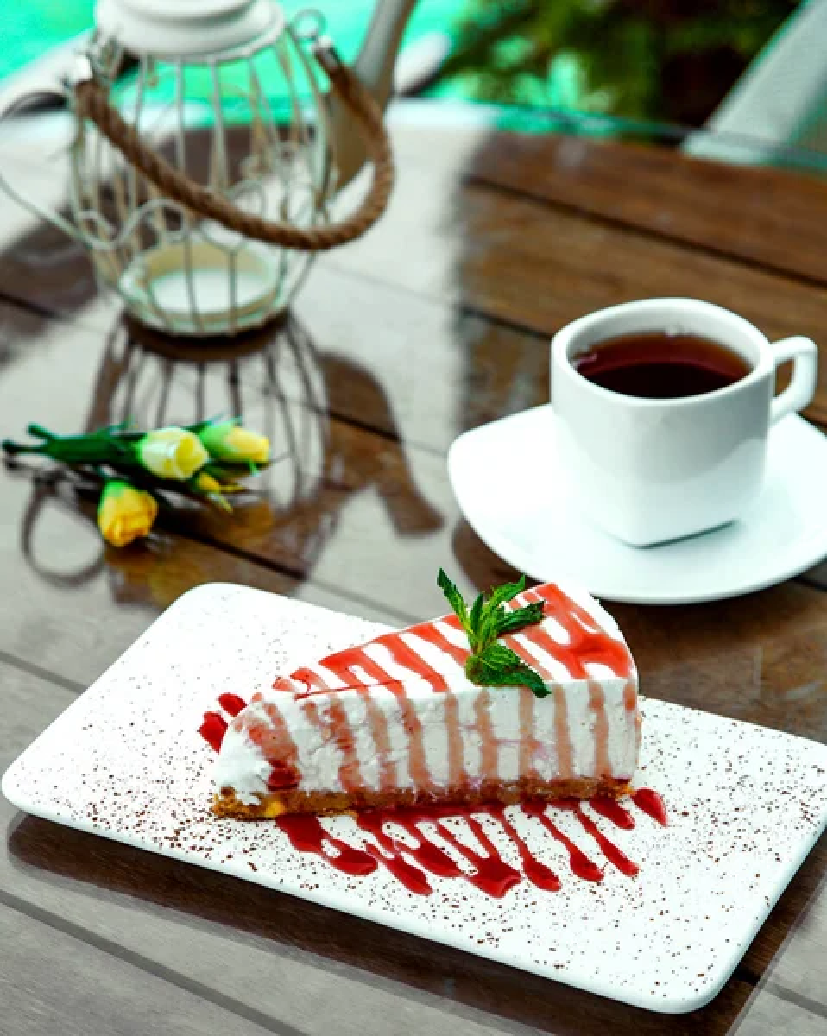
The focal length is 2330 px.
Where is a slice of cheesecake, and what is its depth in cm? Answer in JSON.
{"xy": [442, 719], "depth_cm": 65.1}
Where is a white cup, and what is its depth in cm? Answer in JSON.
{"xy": [672, 437], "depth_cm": 72.4}
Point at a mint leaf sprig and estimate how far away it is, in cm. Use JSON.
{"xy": [487, 632], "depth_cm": 65.0}
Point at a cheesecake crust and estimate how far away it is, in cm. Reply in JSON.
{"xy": [413, 798], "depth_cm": 65.8}
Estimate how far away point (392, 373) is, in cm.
86.3
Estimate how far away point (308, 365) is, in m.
0.870
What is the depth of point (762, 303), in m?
0.889
